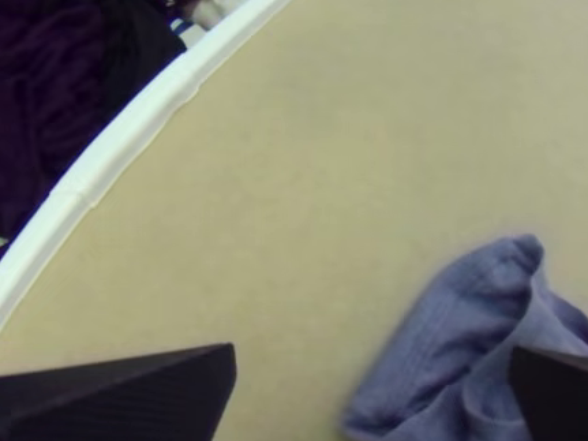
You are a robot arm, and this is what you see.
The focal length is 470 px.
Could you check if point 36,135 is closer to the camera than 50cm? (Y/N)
Y
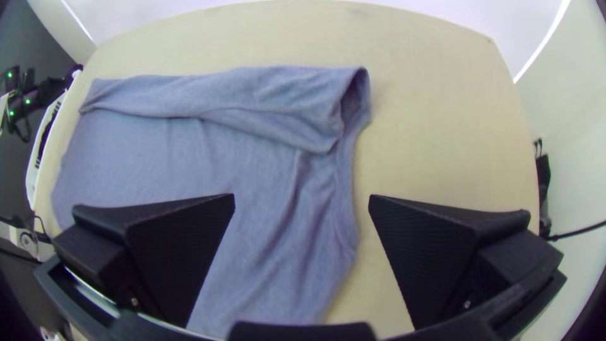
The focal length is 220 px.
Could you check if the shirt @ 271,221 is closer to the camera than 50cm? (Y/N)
Y
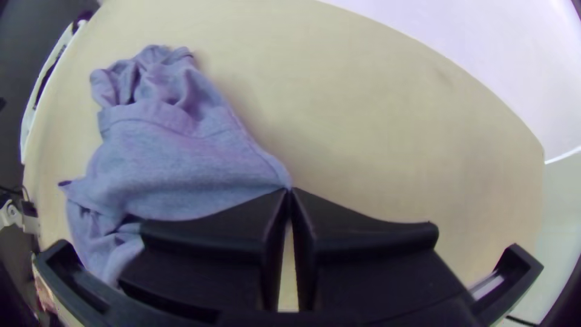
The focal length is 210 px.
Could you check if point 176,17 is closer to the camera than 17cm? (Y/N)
N
